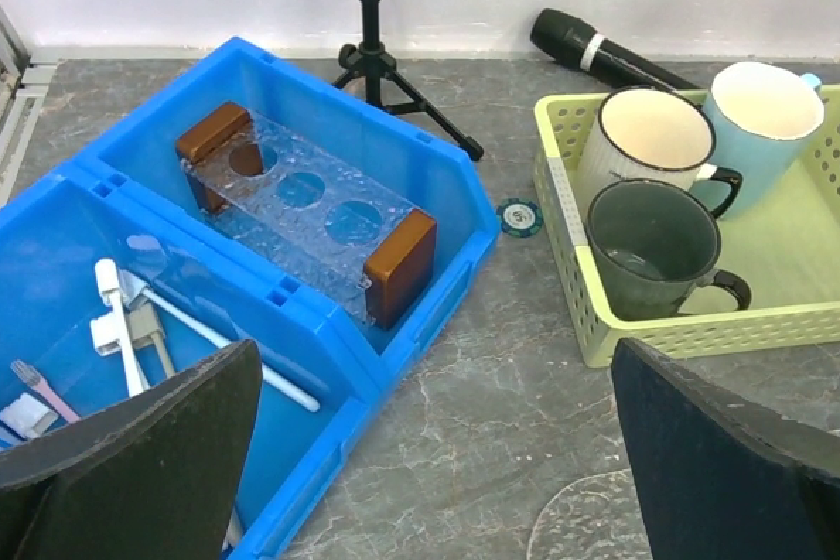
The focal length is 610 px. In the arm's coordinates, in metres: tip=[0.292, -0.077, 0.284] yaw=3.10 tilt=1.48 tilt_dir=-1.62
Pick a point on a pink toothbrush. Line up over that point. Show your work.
Pink toothbrush: pixel (23, 369)
Where the gripper would land: (406, 557)
Error right in the picture: about -0.257 m
Error up in the picture: about 0.107 m
Picture right, in the arm's axes = (cos(yaw), sin(yaw)) = (cos(3.10), sin(3.10)) = (-0.999, 0.042)
Picture up, in the arm's axes = (-sin(yaw), cos(yaw)) = (-0.042, -0.999)
Move = error right * picture right + error up * picture up = -0.257 * (-0.999, 0.042) + 0.107 * (-0.042, -0.999) = (0.252, -0.118) m
New position = tip + move = (0.292, -0.077) + (0.252, -0.118) = (0.544, -0.195) m
Length of the move = sqrt(0.252^2 + (-0.118)^2) = 0.278 m
Lined up before moving (within 0.02 m)? 0.278 >= 0.02, so no
